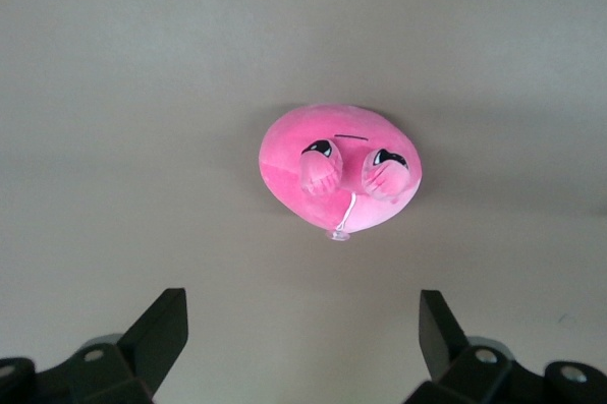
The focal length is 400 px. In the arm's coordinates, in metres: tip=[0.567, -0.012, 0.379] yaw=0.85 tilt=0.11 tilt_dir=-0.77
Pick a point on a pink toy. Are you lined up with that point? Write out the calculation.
Pink toy: at (337, 164)
Going straight down, the gripper lands at: (317, 190)
Offset right in the image ~ 0.018 m
Offset up in the image ~ 0.020 m
Image right, in the arm's axes = (cos(yaw), sin(yaw)) = (cos(0.85), sin(0.85)) = (0.660, 0.751)
Image up, in the arm's axes = (-sin(yaw), cos(yaw)) = (-0.751, 0.660)
Move = offset right * image right + offset up * image up = 0.018 * (0.660, 0.751) + 0.020 * (-0.751, 0.660) = (-0.003, 0.027) m
Target = tip + move = (0.567, -0.012) + (-0.003, 0.027) = (0.564, 0.015) m
Distance to move = sqrt((-0.003)**2 + 0.027**2) = 0.027 m
Lined up (within 0.02 m)? 0.027 >= 0.02, so no
